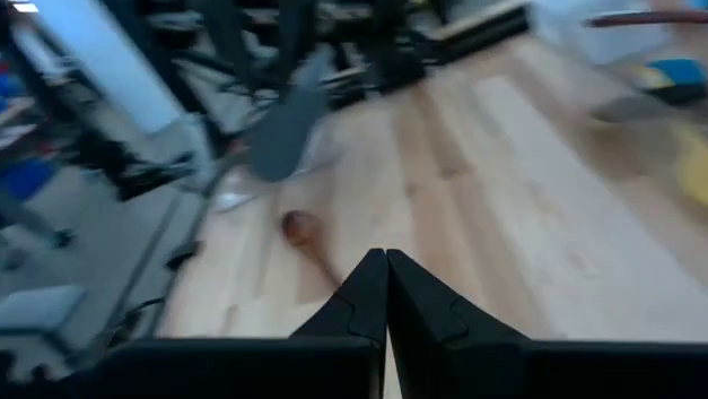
1. Where along the depth axis is the spot at pixel [165, 71], counting from the camera?
0.609 m.
2. Compute the depth of the spot at pixel [570, 170] in camera coordinates.
0.352 m.
3. Estimate the camera's range to the spot at pixel [533, 286].
0.285 m.
